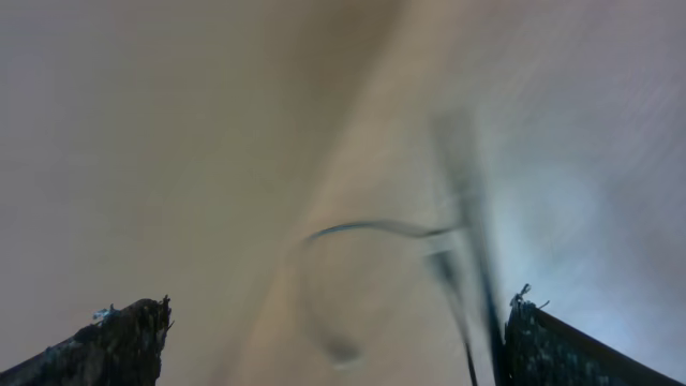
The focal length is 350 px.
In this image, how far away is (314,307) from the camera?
0.44 m

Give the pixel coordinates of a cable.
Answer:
(448, 275)

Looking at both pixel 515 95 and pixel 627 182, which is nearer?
pixel 627 182

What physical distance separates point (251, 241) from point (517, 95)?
33.4 cm

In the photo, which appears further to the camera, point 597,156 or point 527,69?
point 527,69

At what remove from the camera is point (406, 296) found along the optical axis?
0.36 m

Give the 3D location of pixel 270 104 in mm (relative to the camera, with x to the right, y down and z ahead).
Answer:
(-70, -88, 353)

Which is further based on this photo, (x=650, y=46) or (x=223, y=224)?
(x=223, y=224)

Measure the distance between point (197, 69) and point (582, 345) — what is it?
306 millimetres

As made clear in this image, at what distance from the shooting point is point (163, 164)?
1.027 feet

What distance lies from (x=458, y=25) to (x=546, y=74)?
0.10 meters

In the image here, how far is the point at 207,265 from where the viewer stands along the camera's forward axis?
41.5 centimetres

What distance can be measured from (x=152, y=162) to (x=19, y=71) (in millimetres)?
107

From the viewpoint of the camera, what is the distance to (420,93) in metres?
0.35

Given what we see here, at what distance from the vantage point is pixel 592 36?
0.26 metres

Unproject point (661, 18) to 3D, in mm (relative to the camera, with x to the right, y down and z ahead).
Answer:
(221, -118, 237)

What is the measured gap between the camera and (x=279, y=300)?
0.48 metres

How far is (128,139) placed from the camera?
0.926 feet
